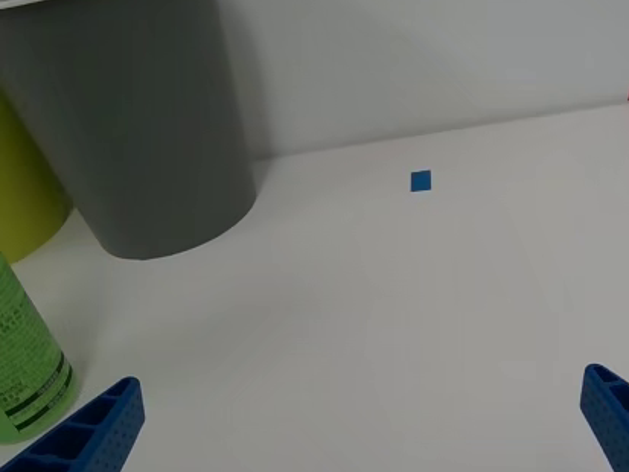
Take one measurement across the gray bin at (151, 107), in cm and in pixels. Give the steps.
Actual size ≈ 17.0 cm
Edges: (29, 130), (235, 87)
Apparent size = √((235 - 29)² + (130 - 87)²) = 210 px
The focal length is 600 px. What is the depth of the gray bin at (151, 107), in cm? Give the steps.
Distance = focal length × actual size / apparent size = 600 × 17.0 / 210 = 48.6 cm
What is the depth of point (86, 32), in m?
0.412
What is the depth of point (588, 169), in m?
0.525
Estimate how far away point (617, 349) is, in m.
0.347
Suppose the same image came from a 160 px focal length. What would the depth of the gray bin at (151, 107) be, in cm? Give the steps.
Distance = focal length × actual size / apparent size = 160 × 17.0 / 210 = 13.0 cm
